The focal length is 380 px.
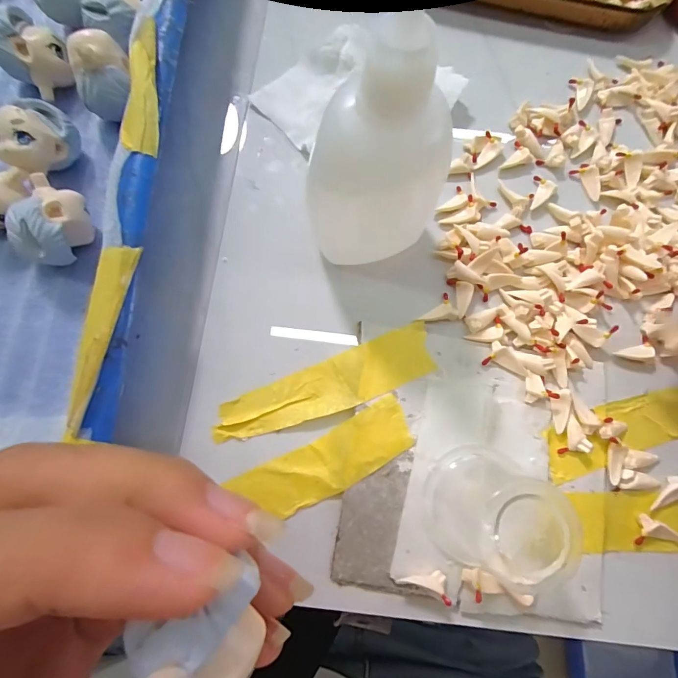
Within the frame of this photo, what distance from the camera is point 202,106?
0.534 ft

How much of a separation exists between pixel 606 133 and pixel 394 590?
204 millimetres

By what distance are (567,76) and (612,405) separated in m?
0.15

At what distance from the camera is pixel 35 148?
133 mm

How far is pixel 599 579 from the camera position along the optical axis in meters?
0.13

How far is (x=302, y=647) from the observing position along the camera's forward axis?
0.21 meters

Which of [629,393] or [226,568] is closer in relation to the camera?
[226,568]

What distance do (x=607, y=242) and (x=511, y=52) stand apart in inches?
4.01

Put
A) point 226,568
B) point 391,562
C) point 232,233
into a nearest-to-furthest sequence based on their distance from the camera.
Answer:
point 226,568, point 391,562, point 232,233

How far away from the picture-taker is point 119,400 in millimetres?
117

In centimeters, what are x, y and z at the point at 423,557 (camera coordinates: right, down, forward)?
(2.8, 7.3, 12.7)

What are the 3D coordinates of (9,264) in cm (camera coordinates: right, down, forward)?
(-12.3, -2.8, 14.3)

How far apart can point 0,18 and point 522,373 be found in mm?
228

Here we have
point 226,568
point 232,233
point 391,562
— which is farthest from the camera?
point 232,233

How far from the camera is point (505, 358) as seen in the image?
14.2 centimetres

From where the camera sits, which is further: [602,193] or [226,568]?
[602,193]

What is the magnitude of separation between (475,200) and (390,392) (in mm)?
86

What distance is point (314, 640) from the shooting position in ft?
0.71

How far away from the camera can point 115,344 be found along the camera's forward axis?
0.375 ft

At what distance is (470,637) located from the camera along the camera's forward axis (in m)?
0.27

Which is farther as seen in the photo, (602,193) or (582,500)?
(602,193)

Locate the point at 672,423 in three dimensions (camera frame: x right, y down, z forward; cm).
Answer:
(12.6, 3.2, 14.5)

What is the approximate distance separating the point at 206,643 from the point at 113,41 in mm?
187
